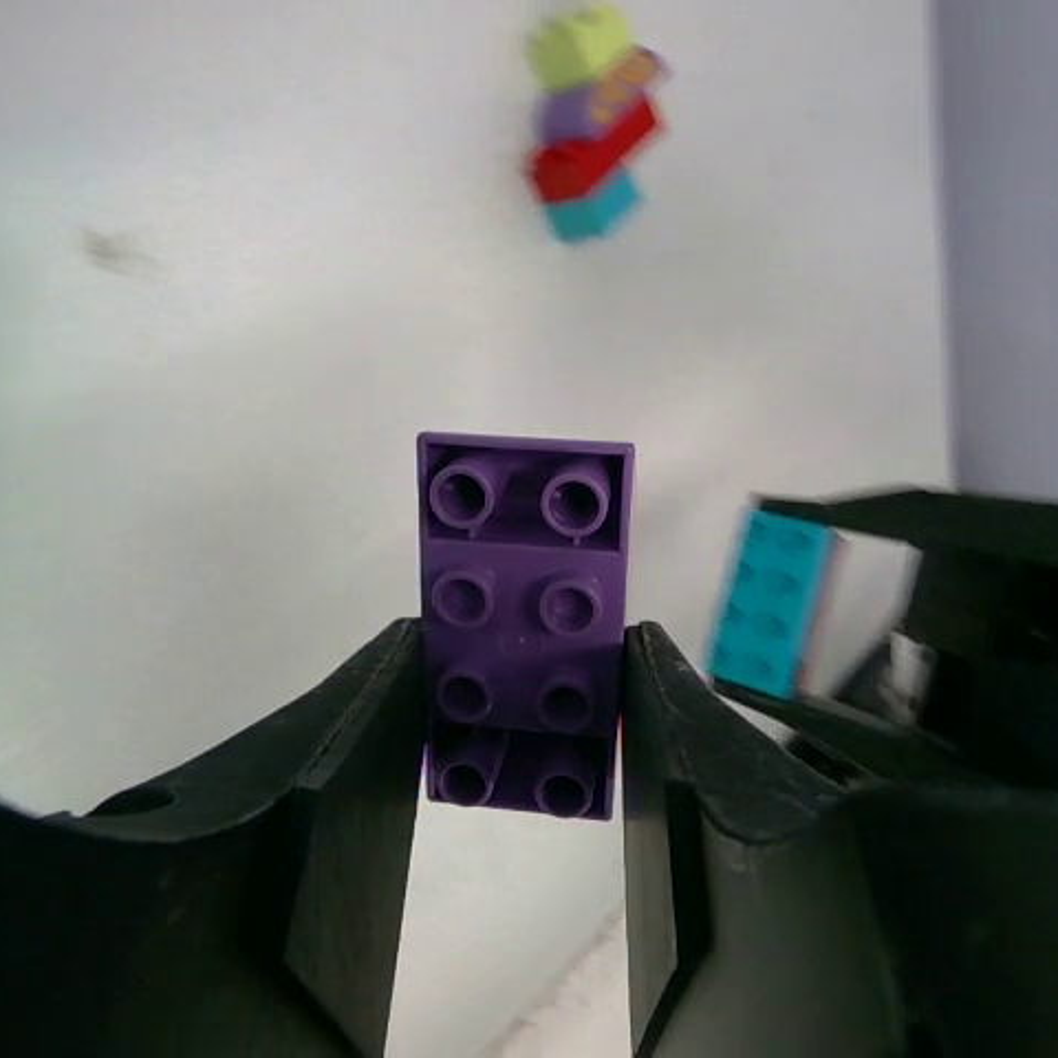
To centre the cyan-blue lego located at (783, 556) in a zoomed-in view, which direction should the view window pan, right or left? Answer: Right.
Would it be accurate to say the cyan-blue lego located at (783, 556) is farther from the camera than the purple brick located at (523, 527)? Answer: Yes.
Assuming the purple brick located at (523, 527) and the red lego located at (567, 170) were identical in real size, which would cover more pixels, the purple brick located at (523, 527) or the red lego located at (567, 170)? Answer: The purple brick.
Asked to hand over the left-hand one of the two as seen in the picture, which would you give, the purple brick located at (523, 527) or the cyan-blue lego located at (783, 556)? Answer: The purple brick.
